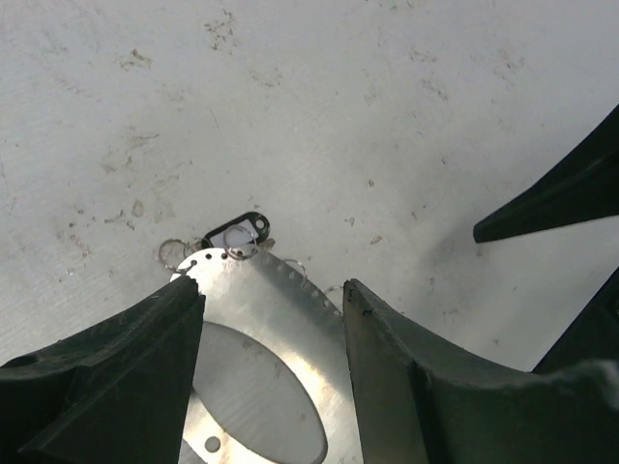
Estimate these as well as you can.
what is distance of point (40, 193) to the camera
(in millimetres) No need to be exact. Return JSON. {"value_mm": 231}
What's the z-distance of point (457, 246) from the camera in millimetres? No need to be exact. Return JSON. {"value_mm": 340}
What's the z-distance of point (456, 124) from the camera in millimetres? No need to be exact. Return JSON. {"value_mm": 376}
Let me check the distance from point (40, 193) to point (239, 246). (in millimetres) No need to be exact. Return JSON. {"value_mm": 121}
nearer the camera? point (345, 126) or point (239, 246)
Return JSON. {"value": "point (239, 246)"}
